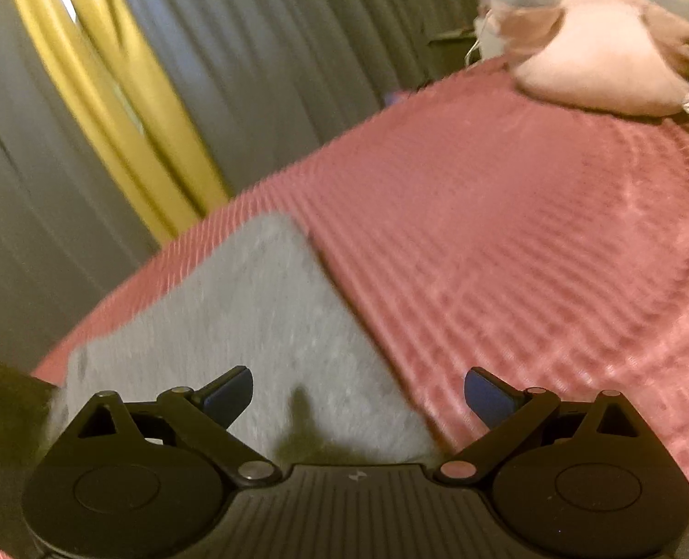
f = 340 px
**please estimate depth for the bed seen at (514,254)
Use centimeters.**
23.3 cm

**Tell me how far it is between point (137,41) and the bed seen at (514,254). Use centimeters.**
125.3 cm

**Estimate the distance that separates point (561,341) and point (315,104). Use centimeters.**
124.1 cm

**Distance of point (137,41) from the lens in centimeters?**
76.3 cm

**depth of point (561,341)
Use centimeters.**
17.5 cm

**Compute the norm of the vector from point (431,167) to point (297,115). Use centimeters.**
97.3 cm

**distance camera point (593,215)
Use centimeters.**
21.9 cm

**Point (297,115) is how far from the camera in centimeters?**
115.8 cm

